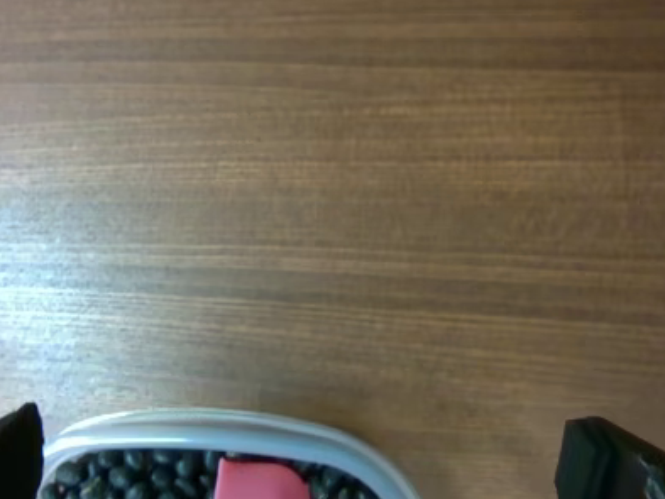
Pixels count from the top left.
Question: How far is it from the fingertips to the pink scoop, in inches?
Answer: Approximately 4.7 in.

